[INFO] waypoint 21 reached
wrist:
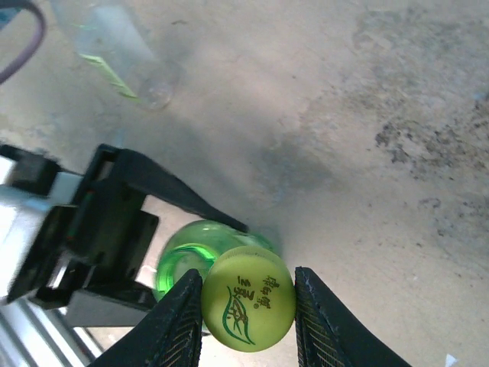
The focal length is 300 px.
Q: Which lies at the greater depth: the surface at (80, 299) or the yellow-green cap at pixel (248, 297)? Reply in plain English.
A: The surface at (80, 299) lies farther out.
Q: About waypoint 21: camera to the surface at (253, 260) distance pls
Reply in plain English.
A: That's 3.9 inches.
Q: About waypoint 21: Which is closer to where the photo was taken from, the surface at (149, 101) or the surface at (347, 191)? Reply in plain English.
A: The surface at (347, 191) is the nearer one.
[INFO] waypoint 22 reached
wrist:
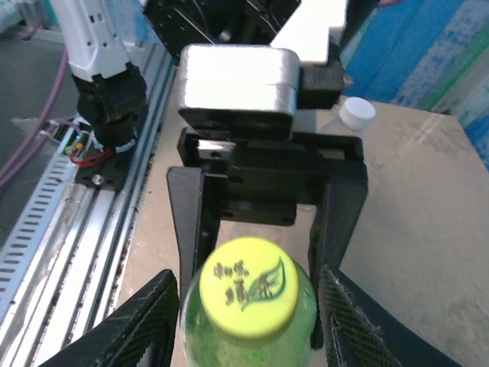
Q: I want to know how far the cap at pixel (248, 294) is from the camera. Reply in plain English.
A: Close to 3.3 inches.
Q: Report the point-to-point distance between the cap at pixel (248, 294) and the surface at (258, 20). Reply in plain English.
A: Estimated: 5.8 inches.
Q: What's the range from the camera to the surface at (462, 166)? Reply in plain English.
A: 25.6 inches or so.
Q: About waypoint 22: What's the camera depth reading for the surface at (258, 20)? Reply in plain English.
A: The camera is 6.5 inches from the surface at (258, 20).
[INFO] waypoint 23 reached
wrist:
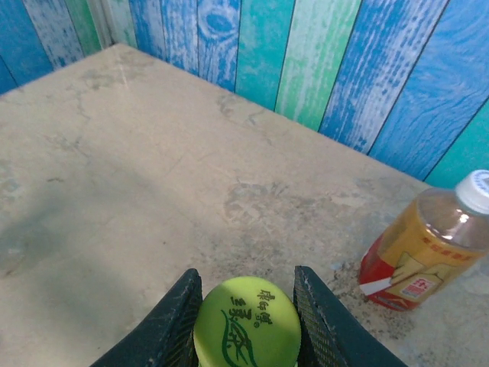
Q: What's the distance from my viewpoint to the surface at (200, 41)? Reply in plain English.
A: I'd estimate 23.0 inches.
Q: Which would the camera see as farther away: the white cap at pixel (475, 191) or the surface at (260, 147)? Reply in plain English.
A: It would be the surface at (260, 147).
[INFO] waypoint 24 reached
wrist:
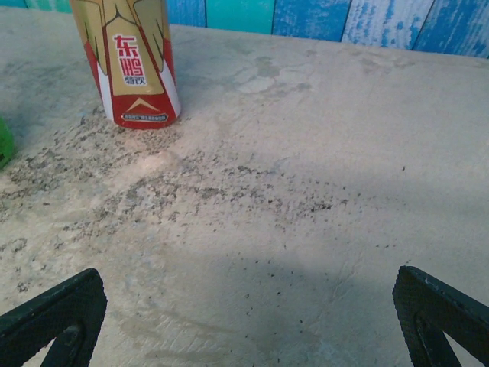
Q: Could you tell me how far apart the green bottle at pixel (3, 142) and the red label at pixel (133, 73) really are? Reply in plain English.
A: Roughly 4.6 inches in a straight line.
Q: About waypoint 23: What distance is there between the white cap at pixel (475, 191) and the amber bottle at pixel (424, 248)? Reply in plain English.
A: It comes to 2.4 inches.
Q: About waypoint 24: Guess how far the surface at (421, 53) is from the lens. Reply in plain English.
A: It's 15.1 inches away.
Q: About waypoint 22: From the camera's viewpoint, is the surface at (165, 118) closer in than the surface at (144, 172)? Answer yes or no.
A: no
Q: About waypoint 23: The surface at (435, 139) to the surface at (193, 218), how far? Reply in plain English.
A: Looks like 14.3 inches.
